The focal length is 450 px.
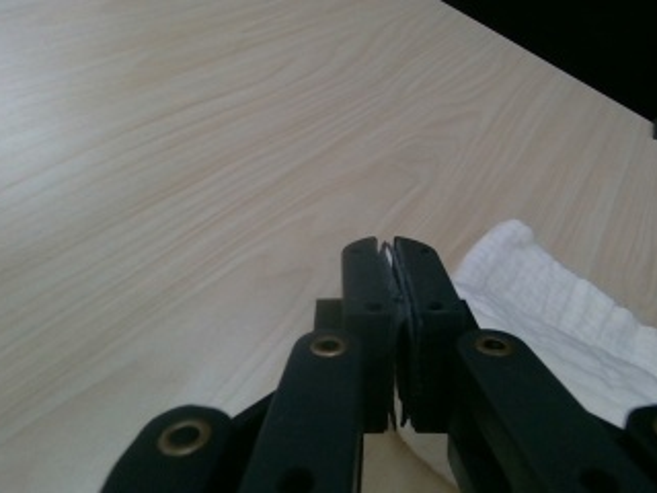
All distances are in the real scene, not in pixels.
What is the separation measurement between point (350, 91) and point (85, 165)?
197 mm

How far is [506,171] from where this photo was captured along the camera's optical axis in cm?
33.3

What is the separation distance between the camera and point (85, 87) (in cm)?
27.1

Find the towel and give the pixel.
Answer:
(567, 309)

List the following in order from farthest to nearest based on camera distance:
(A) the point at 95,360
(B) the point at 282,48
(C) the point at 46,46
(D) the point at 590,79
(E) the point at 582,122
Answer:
(D) the point at 590,79 > (E) the point at 582,122 > (B) the point at 282,48 > (C) the point at 46,46 > (A) the point at 95,360

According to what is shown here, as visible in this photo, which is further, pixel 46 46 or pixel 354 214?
pixel 46 46

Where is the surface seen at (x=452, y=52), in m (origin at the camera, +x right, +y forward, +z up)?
(0.125, 0.442, 0.195)

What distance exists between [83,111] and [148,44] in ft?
0.29

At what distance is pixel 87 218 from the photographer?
8.44 inches

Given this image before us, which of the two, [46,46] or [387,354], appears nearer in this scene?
[387,354]

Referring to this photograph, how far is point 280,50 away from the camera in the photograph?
357 millimetres

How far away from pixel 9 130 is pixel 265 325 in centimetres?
17.2

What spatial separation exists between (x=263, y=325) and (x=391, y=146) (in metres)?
0.17

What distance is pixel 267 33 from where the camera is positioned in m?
0.37

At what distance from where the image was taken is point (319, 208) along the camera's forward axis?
0.843 feet

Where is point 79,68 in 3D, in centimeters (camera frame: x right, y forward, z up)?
(-15.5, 28.0, 11.0)

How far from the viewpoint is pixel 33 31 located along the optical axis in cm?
29.2

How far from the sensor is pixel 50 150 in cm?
23.4
